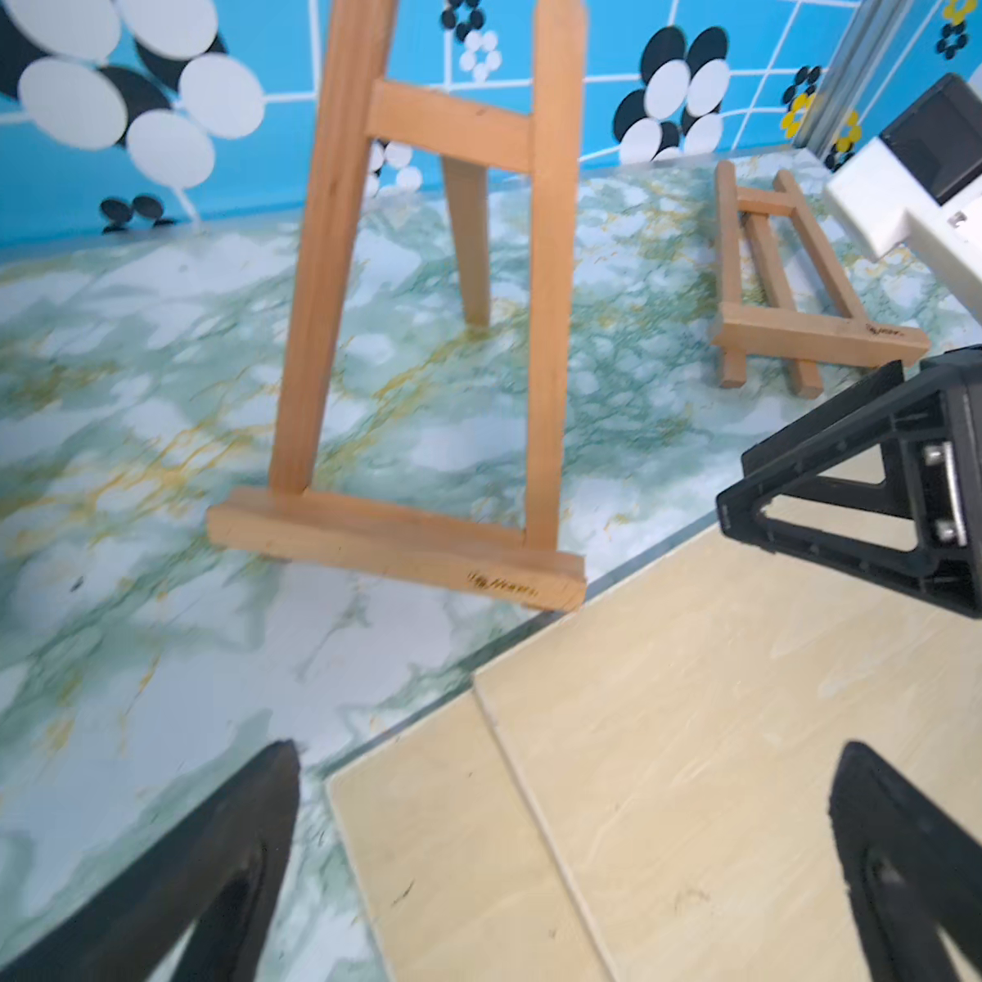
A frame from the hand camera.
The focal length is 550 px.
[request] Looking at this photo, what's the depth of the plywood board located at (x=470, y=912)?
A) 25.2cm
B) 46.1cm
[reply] A
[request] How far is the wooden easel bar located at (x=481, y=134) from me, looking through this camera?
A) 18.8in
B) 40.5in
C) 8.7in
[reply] C
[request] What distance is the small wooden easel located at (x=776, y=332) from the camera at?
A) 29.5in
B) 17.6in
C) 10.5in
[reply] B
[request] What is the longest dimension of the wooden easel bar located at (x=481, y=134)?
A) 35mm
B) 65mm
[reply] B
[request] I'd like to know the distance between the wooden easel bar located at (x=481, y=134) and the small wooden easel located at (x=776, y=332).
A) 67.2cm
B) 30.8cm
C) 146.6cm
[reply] B
